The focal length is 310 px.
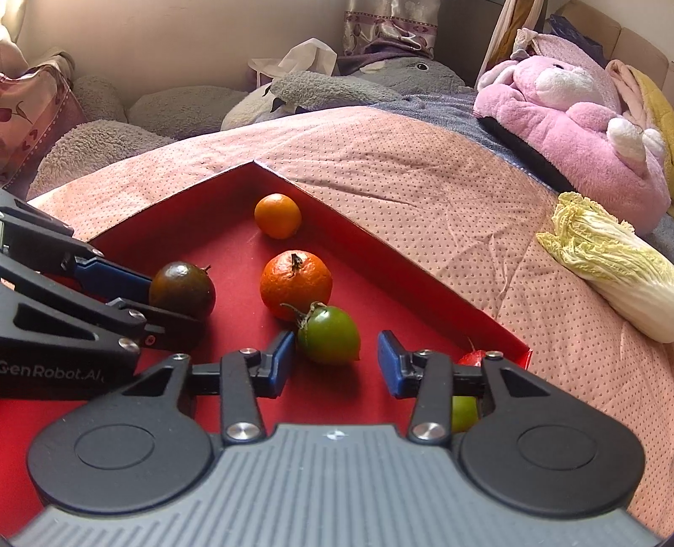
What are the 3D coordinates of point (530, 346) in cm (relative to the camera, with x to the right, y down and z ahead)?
(13.8, 5.9, 19.0)

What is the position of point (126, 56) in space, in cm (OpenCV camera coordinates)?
(-68.8, -68.1, 68.4)

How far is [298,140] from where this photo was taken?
308 millimetres

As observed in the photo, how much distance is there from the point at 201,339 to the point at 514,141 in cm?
45.2

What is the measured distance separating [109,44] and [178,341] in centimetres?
109.7

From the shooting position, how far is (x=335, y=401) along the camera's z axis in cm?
15.2

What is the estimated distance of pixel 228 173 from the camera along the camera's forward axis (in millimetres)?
218

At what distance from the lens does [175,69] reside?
2.757 feet

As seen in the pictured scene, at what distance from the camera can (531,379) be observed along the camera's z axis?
2.80 inches

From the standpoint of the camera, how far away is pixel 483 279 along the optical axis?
0.734 ft

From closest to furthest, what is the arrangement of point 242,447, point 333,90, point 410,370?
point 242,447 < point 410,370 < point 333,90

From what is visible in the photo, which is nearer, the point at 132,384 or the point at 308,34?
the point at 132,384

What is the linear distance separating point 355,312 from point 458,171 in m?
0.223

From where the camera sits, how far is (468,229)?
0.261m

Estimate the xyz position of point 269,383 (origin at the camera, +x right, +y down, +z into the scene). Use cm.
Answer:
(-2.1, 3.8, 9.3)

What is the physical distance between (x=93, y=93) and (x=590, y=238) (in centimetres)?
108.9

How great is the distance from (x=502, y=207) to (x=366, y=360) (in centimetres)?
23.7

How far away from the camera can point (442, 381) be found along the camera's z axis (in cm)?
7.8

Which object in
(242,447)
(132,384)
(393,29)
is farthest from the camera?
(393,29)

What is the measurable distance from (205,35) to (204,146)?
0.927 metres

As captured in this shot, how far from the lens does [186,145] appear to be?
0.959 feet

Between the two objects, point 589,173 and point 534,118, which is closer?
point 589,173

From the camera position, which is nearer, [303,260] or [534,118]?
[303,260]
